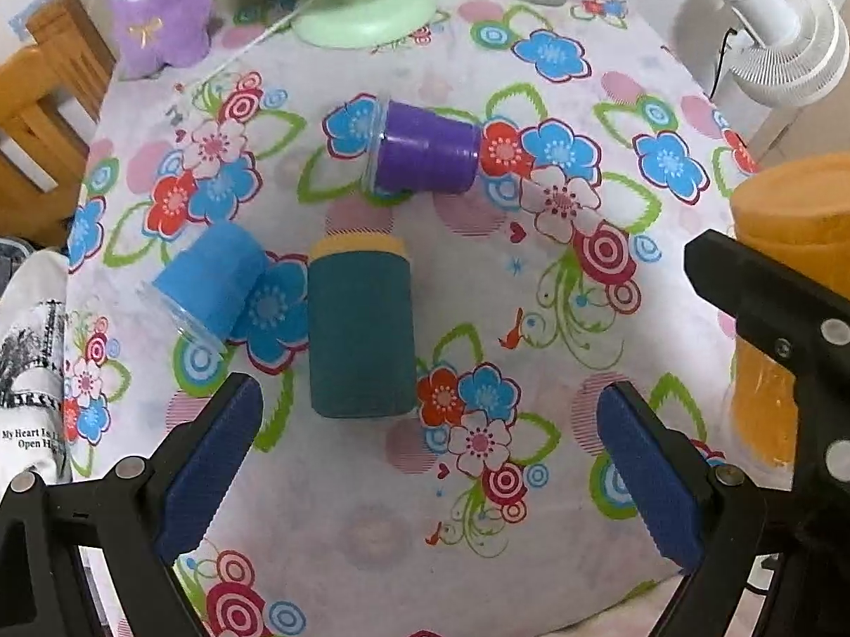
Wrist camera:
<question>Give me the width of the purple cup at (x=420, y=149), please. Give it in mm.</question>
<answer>Approximately 78 mm.</answer>
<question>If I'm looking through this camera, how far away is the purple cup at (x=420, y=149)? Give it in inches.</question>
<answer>Approximately 11.7 in.</answer>
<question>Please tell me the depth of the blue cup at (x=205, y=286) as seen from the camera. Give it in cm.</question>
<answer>Approximately 25.3 cm.</answer>
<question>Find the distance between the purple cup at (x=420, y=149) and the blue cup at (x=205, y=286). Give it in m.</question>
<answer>Approximately 0.173 m.</answer>
